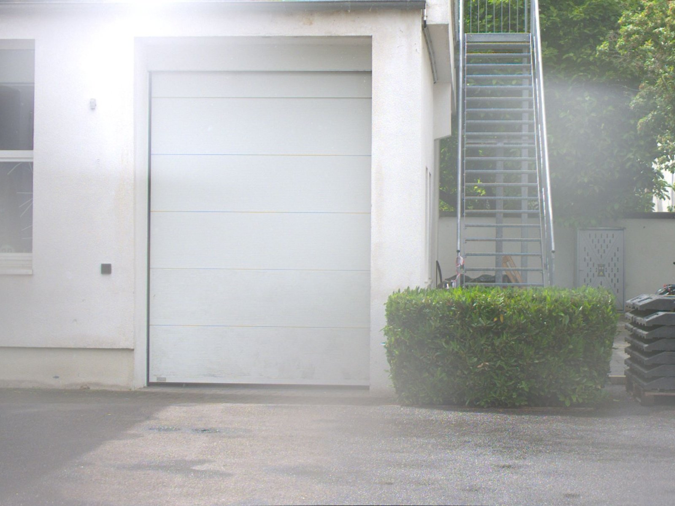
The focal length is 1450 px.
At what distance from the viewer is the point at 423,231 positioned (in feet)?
48.0

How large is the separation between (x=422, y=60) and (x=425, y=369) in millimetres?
3541

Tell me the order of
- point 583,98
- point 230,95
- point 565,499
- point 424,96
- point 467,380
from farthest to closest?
point 583,98 > point 230,95 > point 424,96 > point 467,380 > point 565,499

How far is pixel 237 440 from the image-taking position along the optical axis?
34.6 feet

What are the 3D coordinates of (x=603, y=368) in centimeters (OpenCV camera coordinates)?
(235, 101, 1274)

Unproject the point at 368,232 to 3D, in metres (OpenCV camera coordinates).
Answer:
(0.33, -0.22, 15.43)

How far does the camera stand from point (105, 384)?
15.0 metres

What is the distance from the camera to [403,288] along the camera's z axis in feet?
48.0

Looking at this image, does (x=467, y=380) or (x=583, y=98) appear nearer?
(x=467, y=380)

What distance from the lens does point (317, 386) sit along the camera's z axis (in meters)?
15.5

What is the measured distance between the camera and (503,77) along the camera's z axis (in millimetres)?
21791

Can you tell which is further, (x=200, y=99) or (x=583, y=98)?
(x=583, y=98)

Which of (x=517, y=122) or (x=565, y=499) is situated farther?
(x=517, y=122)

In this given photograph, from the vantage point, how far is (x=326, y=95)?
1546 centimetres

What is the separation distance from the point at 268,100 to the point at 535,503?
26.7 feet

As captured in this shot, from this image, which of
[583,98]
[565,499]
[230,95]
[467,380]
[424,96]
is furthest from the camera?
[583,98]

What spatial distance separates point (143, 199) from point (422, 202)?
287 centimetres

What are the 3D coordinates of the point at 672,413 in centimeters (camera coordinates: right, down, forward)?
(295, 140, 1270)

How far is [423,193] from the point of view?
1460 centimetres

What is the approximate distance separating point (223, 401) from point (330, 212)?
285 centimetres

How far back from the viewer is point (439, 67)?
53.2 ft

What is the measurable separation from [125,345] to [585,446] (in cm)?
582

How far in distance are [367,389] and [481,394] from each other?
2.98 meters
